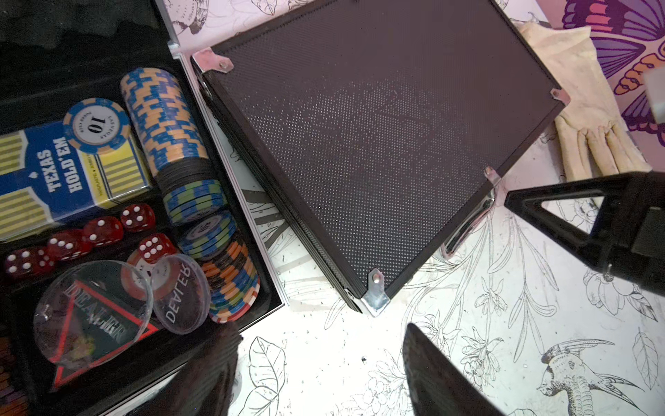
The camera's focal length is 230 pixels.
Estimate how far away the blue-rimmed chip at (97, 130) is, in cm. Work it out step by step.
Actual size: about 3.9 cm
Opposite edges: (89, 98), (103, 153)
Size in the image = sqrt((103 - 89)^2 + (153 - 98)^2) = 57 px
Distance from the camera = focal length * actual size / size in the image = 230 * 3.9 / 57 = 15.7 cm
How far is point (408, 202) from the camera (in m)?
0.169
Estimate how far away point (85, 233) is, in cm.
15.5
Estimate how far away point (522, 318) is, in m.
0.244
